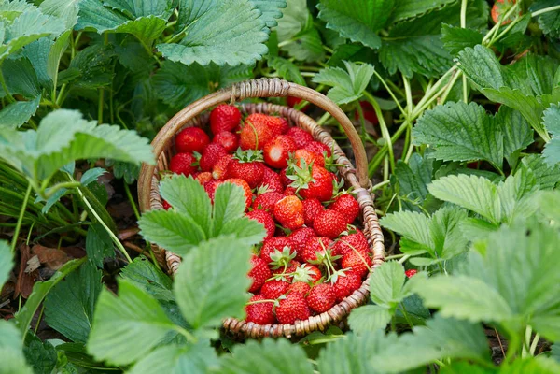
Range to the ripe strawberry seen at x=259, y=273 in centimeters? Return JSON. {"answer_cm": 80.5}
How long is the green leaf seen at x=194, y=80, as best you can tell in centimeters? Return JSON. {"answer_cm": 10.0}
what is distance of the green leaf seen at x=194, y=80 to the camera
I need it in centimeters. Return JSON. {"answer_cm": 95.3}
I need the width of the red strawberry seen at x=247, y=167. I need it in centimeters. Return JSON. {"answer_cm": 3.1}
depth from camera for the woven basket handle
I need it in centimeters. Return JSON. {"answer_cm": 85.2}
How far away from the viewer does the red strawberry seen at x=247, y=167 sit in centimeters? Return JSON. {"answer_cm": 88.3}
